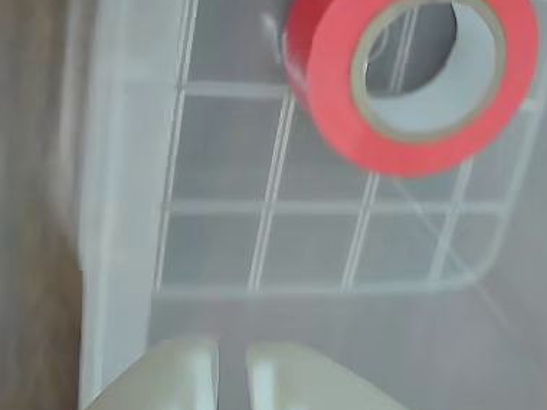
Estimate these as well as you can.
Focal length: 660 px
<question>How far is point [336, 112] from me, looking through this camera? Answer in cm.</question>
<answer>18.6 cm</answer>
<question>Estimate the distance between the camera and point [218, 125]. Answer in cm.</question>
<answer>21.0 cm</answer>
<question>What's the camera's distance to point [331, 225]? Answer in cm.</question>
<answer>24.1 cm</answer>
<question>Let me know the depth of point [279, 121]. Answer in cm.</question>
<answer>21.4 cm</answer>
<question>Which is more close to camera, point [0, 105] or point [349, 193]?</question>
<answer>Point [0, 105]</answer>
